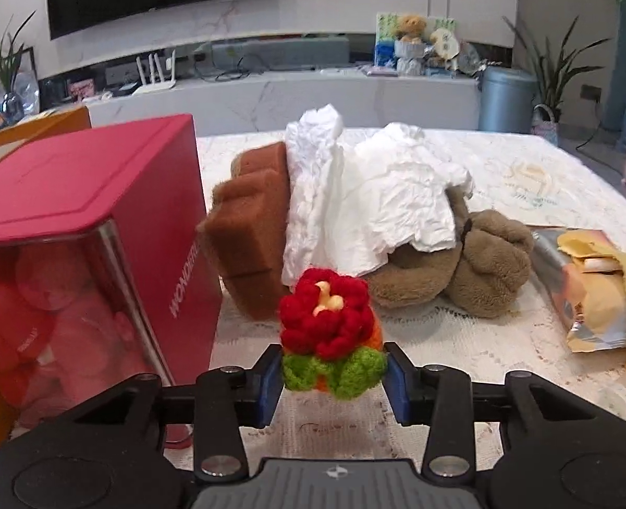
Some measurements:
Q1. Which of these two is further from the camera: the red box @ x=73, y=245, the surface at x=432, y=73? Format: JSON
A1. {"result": "surface at x=432, y=73"}

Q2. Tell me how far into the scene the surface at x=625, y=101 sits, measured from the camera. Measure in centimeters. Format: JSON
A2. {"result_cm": 163.0}

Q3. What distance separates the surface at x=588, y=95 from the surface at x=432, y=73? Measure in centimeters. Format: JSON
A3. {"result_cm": 104.4}

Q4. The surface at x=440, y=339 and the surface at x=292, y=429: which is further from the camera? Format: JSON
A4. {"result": "surface at x=440, y=339"}

